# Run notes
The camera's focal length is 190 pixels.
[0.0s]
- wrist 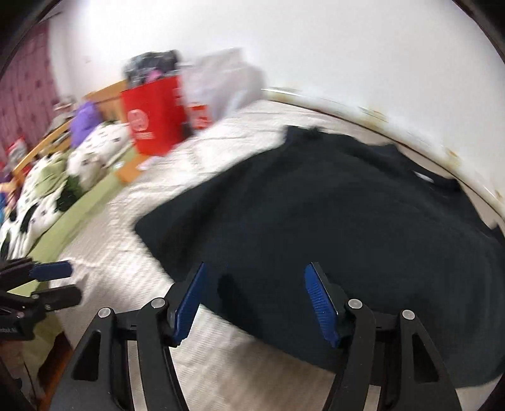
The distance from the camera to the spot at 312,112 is 0.460 meters.
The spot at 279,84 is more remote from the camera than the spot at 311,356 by 0.380 meters.
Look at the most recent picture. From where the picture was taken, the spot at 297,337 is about 0.125 meters away.
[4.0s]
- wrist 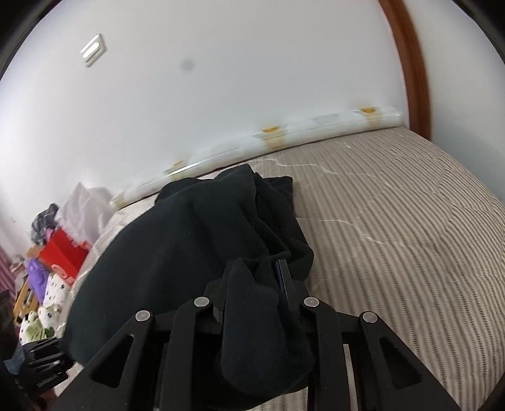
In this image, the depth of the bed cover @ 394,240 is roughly 0.175 meters.
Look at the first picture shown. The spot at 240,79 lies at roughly 0.494 meters from the camera.
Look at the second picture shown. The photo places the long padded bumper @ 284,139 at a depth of 0.400 meters.
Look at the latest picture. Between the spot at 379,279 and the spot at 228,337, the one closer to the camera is the spot at 228,337.
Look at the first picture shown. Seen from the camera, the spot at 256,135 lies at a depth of 0.355 meters.
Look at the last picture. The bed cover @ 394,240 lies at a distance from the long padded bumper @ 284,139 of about 0.309 meters.
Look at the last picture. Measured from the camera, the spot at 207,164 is 0.446 meters away.
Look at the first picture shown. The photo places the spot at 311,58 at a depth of 0.385 meters.
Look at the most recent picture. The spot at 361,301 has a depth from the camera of 0.145 meters.
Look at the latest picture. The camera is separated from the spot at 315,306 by 0.073 meters.
